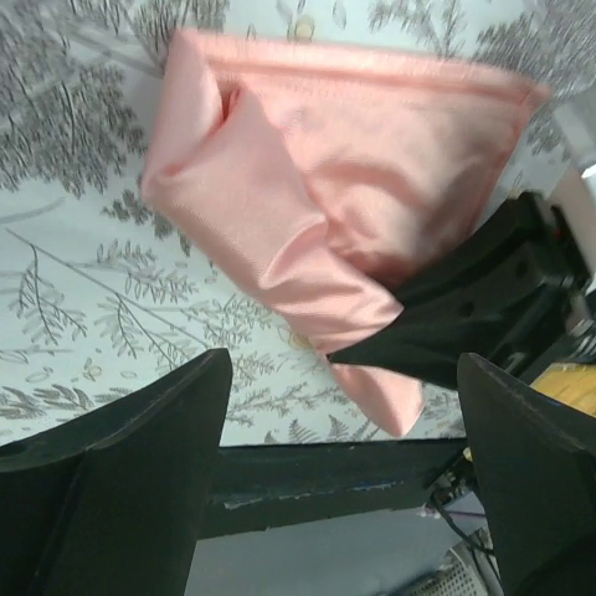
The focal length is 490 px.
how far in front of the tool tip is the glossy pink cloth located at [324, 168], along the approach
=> Along the tool axis, the glossy pink cloth located at [324, 168] sits beyond the tool tip by 0.099 m.
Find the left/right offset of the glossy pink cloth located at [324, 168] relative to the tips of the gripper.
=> The side-to-side move that centers the gripper on the glossy pink cloth located at [324, 168] is 0.009 m left.
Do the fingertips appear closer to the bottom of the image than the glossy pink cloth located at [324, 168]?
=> Yes.
